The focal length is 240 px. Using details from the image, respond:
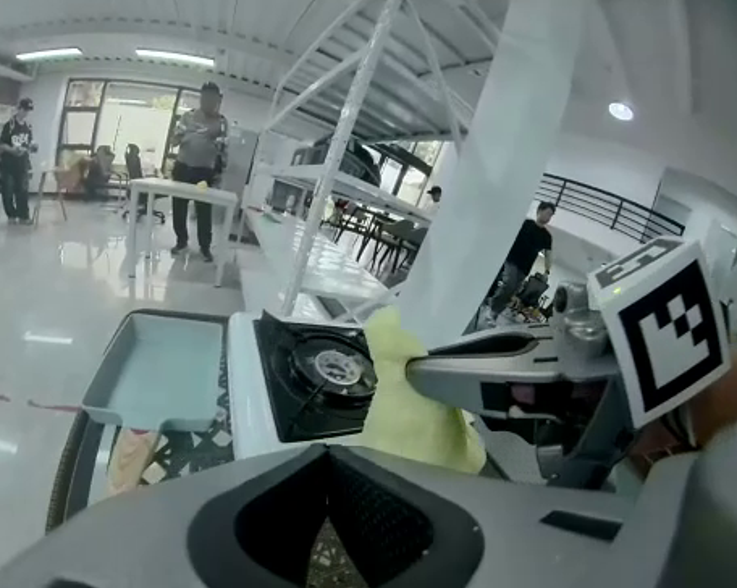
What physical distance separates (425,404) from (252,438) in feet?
0.501

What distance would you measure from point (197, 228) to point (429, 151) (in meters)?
6.152

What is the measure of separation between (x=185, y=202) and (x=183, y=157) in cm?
45.3

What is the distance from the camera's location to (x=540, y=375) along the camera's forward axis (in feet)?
0.373

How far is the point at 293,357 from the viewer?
29.6 centimetres

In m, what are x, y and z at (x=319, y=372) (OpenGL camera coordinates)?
(-0.062, -0.101, -0.298)

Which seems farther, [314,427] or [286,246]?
[286,246]

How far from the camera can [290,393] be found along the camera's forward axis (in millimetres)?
244

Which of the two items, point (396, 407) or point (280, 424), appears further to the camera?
point (280, 424)

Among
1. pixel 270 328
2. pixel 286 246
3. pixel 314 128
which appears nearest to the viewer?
pixel 270 328

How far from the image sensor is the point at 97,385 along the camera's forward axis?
16.4cm

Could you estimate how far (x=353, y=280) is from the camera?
1.225 metres

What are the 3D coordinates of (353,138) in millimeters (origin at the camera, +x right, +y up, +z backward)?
(-52, 785, -1140)

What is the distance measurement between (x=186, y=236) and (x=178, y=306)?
1237 mm

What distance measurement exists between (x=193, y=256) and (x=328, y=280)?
1.953 m

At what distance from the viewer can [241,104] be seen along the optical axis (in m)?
3.511

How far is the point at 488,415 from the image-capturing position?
0.435 ft

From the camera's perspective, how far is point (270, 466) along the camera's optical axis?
0.071m

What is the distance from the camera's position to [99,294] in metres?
1.068

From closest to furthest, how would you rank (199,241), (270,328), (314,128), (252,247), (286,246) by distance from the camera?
(270,328), (286,246), (314,128), (199,241), (252,247)

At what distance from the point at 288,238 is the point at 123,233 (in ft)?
7.805

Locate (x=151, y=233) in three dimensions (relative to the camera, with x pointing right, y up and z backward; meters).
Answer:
(-2.003, 0.648, -1.733)

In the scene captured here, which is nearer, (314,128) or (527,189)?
(527,189)
